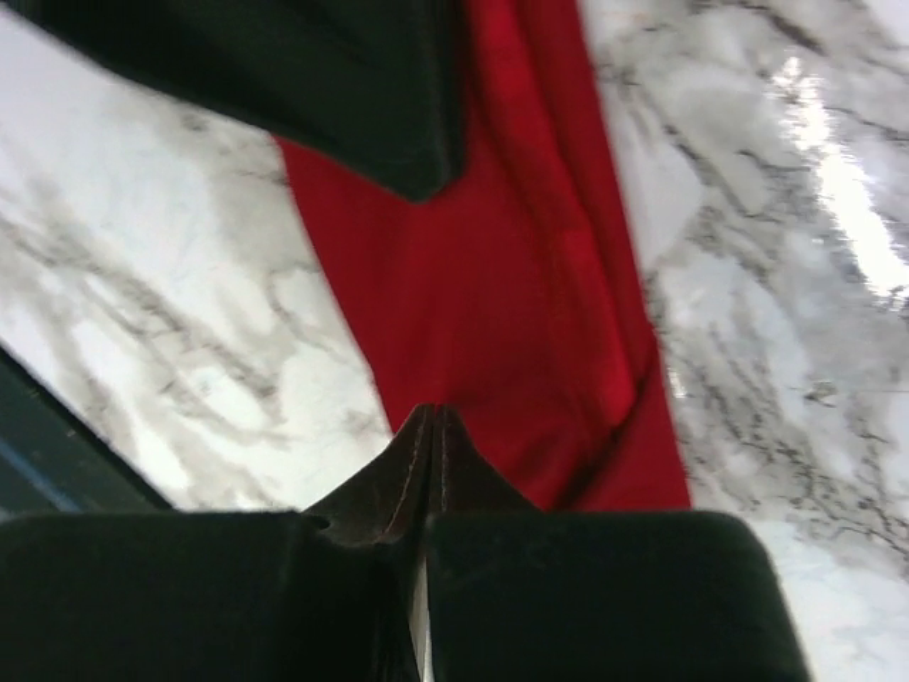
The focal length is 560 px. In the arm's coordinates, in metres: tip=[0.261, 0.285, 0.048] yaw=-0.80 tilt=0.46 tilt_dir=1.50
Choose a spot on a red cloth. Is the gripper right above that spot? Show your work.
Red cloth: pixel (490, 301)
Where the gripper would land: (460, 375)
Error right in the image ~ 0.009 m
Error up in the image ~ 0.025 m
Image right, in the arm's axes = (cos(yaw), sin(yaw)) = (cos(-0.80), sin(-0.80)) = (0.697, -0.717)
Image up, in the arm's axes = (-sin(yaw), cos(yaw)) = (0.717, 0.697)
Move = error right * image right + error up * image up = 0.009 * (0.697, -0.717) + 0.025 * (0.717, 0.697) = (0.024, 0.011) m
New position = tip + move = (0.261, 0.285) + (0.024, 0.011) = (0.285, 0.296) m
Length of the move = sqrt(0.024**2 + 0.011**2) = 0.026 m
Lined up (within 0.02 m)? 0.026 >= 0.02, so no
